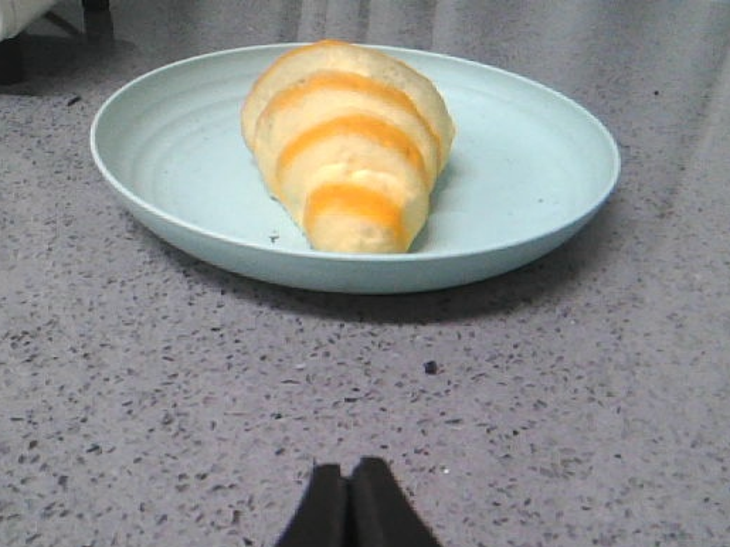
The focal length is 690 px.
Q1. Range to the pale green plate @ column 533, row 169? No need to be exact.
A1. 300mm

Q2. hand lined up w/ the pale green plate @ column 533, row 169 to within 40mm? Return a boolean.
A2. False

